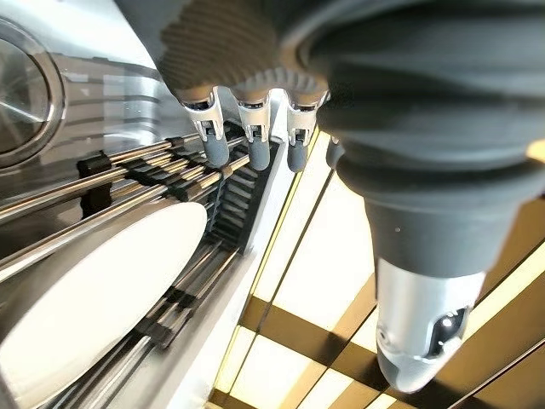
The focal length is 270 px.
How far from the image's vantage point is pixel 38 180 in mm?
323

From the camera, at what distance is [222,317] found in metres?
0.409

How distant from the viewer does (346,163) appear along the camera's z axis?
0.066 m

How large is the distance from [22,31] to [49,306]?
268 mm

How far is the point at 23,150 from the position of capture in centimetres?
29.3

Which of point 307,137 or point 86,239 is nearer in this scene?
point 86,239

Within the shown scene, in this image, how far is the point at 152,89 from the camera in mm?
415

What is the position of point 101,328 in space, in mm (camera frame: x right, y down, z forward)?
(-153, 94, 232)

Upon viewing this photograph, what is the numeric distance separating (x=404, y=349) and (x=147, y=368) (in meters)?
0.322

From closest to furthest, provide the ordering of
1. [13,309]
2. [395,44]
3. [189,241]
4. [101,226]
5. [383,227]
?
[395,44] < [383,227] < [13,309] < [101,226] < [189,241]

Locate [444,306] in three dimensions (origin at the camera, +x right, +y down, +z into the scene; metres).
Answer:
(0.040, 0.021, 0.065)

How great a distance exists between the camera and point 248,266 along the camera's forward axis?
0.515 m

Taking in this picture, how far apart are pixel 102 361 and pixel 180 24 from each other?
1.142ft

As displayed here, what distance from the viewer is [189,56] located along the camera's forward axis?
0.078 m

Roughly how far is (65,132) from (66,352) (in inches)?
10.39

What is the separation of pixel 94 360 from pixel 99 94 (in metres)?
0.314

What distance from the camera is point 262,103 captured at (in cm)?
14.7

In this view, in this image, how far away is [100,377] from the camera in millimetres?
281

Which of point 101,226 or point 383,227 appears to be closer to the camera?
point 383,227

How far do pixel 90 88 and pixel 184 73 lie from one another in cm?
33.4

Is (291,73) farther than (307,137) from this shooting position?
No

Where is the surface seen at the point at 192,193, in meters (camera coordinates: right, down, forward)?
(-0.066, -0.020, 0.205)

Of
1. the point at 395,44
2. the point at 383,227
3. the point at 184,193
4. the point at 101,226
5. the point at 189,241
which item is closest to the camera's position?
the point at 395,44
